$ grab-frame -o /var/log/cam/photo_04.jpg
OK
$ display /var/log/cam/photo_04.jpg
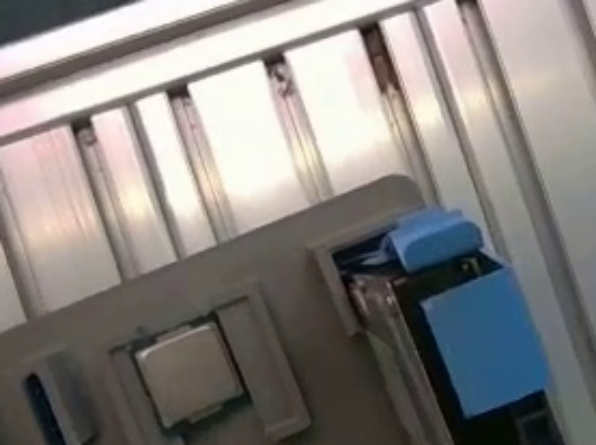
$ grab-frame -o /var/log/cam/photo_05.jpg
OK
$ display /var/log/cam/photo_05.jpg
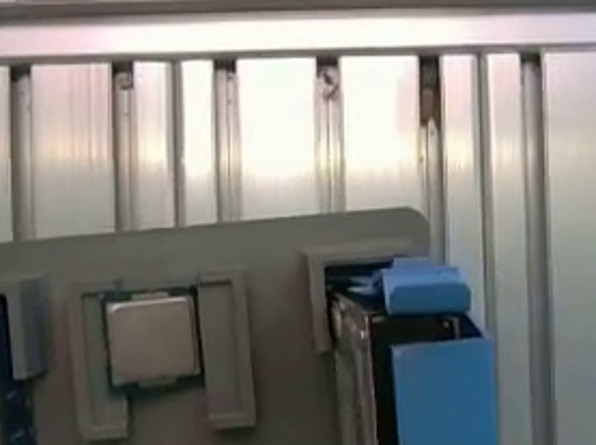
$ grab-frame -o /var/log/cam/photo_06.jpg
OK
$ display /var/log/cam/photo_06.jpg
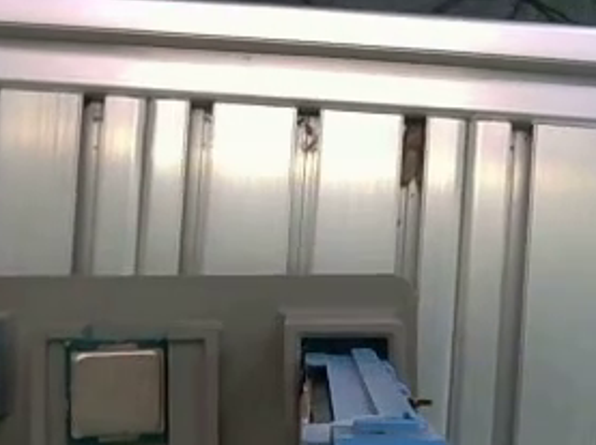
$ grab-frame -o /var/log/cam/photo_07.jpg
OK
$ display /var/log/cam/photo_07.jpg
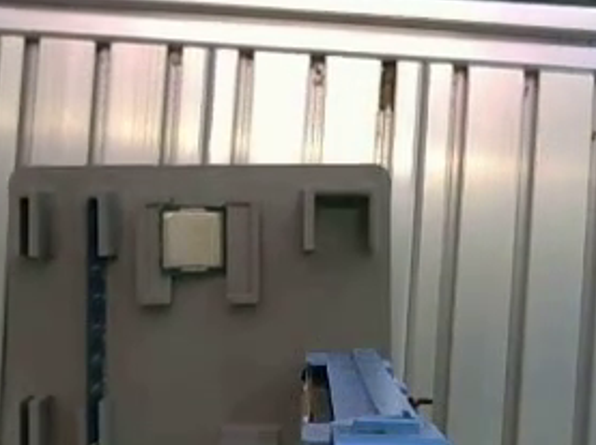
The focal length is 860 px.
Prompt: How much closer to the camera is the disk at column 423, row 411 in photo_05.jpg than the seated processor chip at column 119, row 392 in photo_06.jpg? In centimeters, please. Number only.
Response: 12.6

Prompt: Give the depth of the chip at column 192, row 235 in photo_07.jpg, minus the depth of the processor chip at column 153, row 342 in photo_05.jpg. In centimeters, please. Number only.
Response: 14.4

